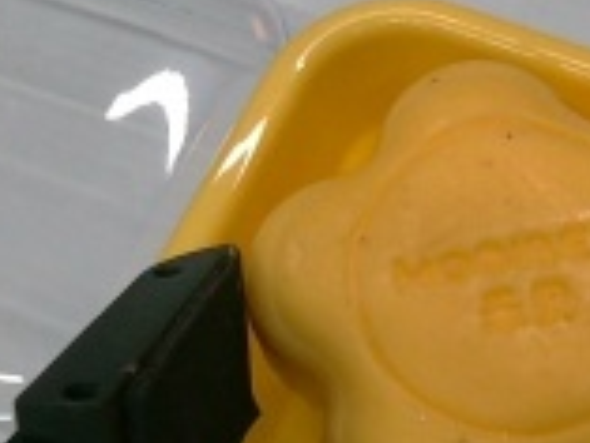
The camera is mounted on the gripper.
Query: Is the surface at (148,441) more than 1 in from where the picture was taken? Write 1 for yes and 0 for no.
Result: 1
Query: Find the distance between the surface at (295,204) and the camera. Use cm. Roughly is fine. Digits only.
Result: 10
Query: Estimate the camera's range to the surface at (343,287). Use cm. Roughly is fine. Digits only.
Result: 9
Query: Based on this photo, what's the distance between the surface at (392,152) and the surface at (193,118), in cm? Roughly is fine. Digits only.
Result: 7
